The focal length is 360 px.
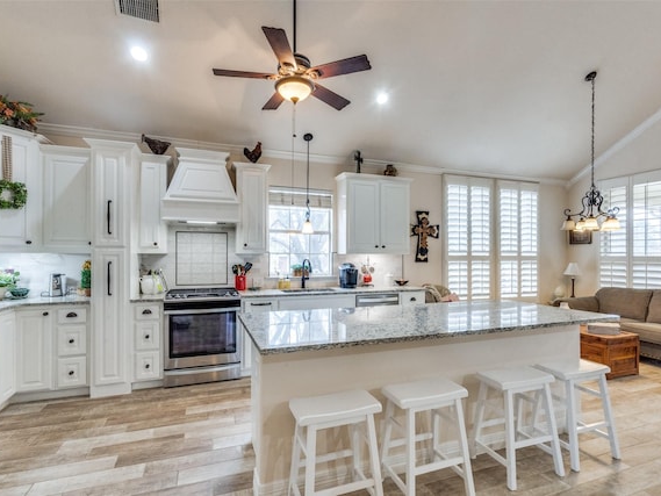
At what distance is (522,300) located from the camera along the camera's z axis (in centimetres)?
624

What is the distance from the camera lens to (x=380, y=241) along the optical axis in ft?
16.4

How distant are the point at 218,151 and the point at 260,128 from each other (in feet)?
2.07

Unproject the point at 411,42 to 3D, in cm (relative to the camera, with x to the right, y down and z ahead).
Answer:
(81, -204, 352)

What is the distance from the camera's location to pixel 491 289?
6065mm

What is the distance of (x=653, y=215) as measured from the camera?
17.2ft

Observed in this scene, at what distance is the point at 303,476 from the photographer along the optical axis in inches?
82.7

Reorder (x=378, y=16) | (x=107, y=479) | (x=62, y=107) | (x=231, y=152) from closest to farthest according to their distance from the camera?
1. (x=107, y=479)
2. (x=378, y=16)
3. (x=62, y=107)
4. (x=231, y=152)

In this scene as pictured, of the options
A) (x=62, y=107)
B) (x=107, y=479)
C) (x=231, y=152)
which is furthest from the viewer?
(x=231, y=152)

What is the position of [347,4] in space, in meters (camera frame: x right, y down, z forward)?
(0.16, -2.12, 3.09)

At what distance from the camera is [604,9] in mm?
3430

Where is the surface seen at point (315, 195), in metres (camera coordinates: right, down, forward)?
(-0.21, -0.75, 5.10)

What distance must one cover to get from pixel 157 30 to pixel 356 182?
273cm

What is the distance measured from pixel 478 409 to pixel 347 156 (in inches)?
148

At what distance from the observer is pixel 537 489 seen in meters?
2.12

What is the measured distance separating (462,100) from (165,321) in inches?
170

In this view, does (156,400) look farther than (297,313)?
Yes

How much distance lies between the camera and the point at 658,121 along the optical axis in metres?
5.12

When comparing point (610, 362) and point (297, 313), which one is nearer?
point (297, 313)

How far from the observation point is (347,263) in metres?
5.21

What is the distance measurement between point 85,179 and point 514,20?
15.2ft

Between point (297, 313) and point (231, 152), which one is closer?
point (297, 313)

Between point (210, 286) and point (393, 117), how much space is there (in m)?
3.19
